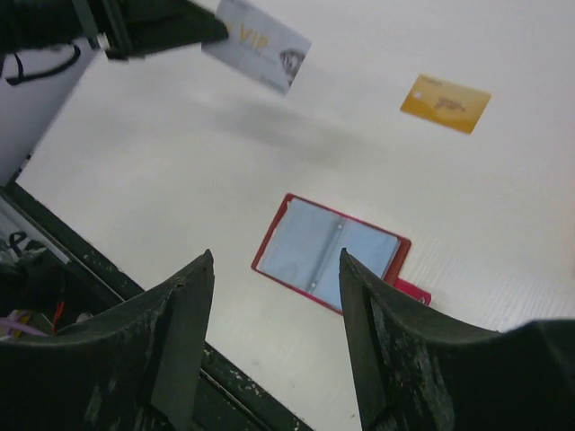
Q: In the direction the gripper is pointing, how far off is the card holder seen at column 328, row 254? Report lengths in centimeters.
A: About 14.0 cm.
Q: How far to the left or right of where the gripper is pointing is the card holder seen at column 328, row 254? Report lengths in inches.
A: Right: 2.0 in.
